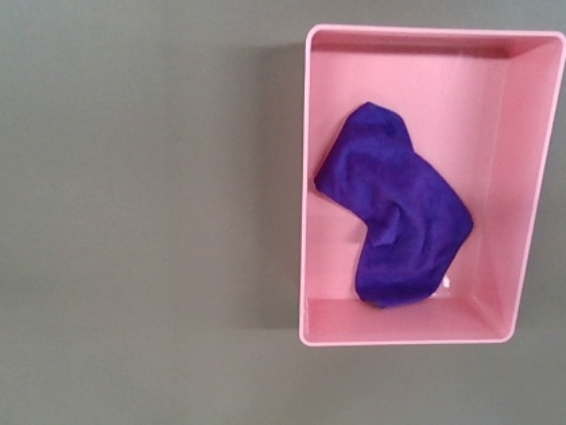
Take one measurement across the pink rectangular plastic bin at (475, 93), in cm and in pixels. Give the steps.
Physical size ≈ 24.9 cm
Edges: (304, 184), (538, 191)
Size in pixels = √((538 − 304)² + (191 − 184)²) = 234 px
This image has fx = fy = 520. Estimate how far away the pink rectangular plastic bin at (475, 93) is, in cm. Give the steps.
Distance = focal length × physical size ÷ size in pixels = 520 × 24.9 ÷ 234 = 55.3 cm
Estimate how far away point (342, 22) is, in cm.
54.3
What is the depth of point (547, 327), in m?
0.693
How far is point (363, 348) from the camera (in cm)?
69.0
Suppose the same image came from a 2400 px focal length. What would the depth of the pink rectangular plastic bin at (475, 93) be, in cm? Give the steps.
Distance = focal length × physical size ÷ size in pixels = 2400 × 24.9 ÷ 234 = 255.4 cm
